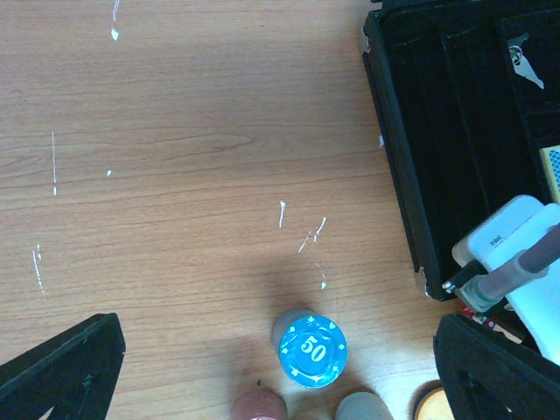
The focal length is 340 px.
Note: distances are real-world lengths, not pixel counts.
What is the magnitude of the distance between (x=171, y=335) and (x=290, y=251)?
0.103 meters

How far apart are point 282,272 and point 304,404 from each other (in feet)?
0.307

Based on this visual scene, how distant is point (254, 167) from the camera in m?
0.254

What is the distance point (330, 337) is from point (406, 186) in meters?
0.115

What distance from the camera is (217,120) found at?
0.256 meters

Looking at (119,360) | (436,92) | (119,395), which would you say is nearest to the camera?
(119,360)

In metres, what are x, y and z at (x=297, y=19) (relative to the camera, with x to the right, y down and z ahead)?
(0.016, -0.151, 0.267)

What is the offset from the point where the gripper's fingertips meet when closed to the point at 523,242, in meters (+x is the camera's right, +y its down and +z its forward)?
(0.106, -0.021, 0.051)

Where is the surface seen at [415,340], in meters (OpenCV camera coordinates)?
(0.101, 0.094, 0.247)

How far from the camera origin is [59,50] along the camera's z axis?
25.6 cm

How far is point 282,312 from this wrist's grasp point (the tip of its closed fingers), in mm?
154

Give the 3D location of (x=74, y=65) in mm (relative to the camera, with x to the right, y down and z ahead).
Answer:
(-152, -111, 255)

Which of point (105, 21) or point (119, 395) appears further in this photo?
point (105, 21)

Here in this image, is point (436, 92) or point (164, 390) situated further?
point (436, 92)

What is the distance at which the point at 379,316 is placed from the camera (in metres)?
0.247

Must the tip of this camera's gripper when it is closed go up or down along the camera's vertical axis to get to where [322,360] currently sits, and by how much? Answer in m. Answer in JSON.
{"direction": "down", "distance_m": 0.047}

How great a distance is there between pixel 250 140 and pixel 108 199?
0.112 metres

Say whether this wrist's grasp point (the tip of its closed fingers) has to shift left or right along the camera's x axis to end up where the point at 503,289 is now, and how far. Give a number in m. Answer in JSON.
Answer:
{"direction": "right", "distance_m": 0.094}

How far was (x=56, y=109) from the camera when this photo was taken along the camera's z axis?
25.1 centimetres

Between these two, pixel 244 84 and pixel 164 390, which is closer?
pixel 164 390

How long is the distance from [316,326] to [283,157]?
124mm

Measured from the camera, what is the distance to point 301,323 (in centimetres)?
19.0

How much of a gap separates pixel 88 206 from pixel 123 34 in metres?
0.134

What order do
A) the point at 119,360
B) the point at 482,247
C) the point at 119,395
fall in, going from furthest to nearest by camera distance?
1. the point at 119,395
2. the point at 482,247
3. the point at 119,360

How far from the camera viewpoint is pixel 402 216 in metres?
0.255

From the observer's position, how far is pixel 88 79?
255mm

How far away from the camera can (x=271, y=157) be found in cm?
25.5
